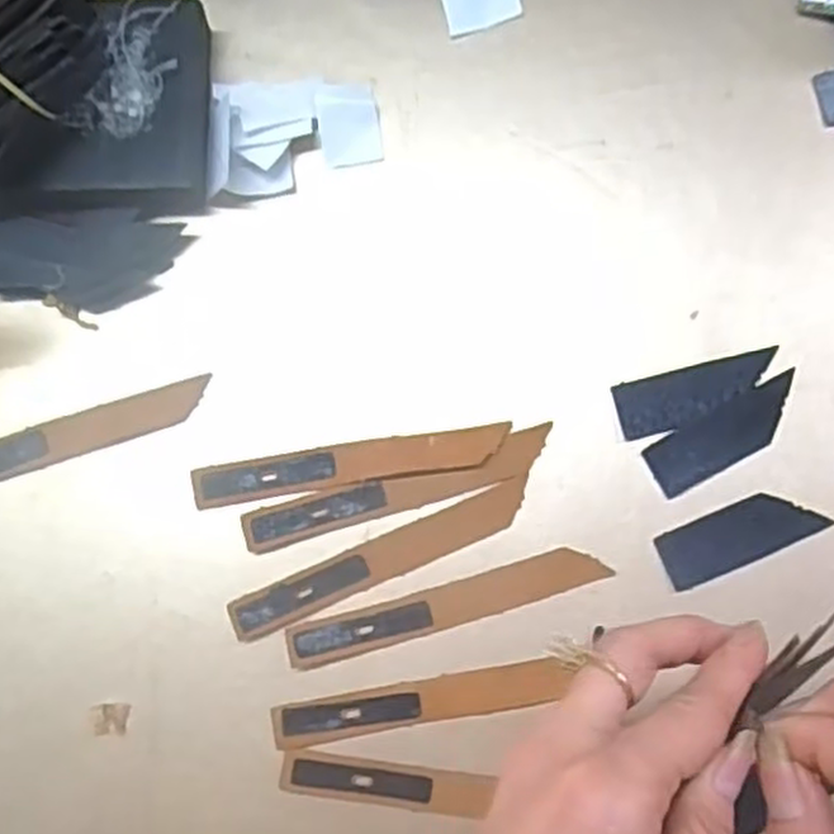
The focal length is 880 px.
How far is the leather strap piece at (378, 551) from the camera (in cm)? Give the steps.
Edges: (231, 627), (524, 497)
Real size ≈ 12.5 cm
Size in the image = sqrt((524 - 231)^2 + (627 - 497)^2) = 321 px
Distance = focal length * real size / size in the image = 880 * 12.5 / 321 = 34.3 cm
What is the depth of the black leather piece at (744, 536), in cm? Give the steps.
Edges: (671, 585), (828, 517)
Real size ≈ 6.7 cm
Size in the image = sqrt((828 - 671)^2 + (585 - 517)^2) = 171 px
Distance = focal length * real size / size in the image = 880 * 6.7 / 171 = 34.5 cm
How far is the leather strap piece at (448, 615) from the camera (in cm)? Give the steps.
Edges: (287, 652), (601, 561)
Real size ≈ 12.7 cm
Size in the image = sqrt((601 - 287)^2 + (652 - 561)^2) = 327 px
Distance = focal length * real size / size in the image = 880 * 12.7 / 327 = 34.2 cm
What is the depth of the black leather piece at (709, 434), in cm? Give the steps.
Edges: (642, 457), (794, 372)
Real size ≈ 6.8 cm
Size in the image = sqrt((794 - 642)^2 + (457 - 372)^2) = 174 px
Distance = focal length * real size / size in the image = 880 * 6.8 / 174 = 34.4 cm
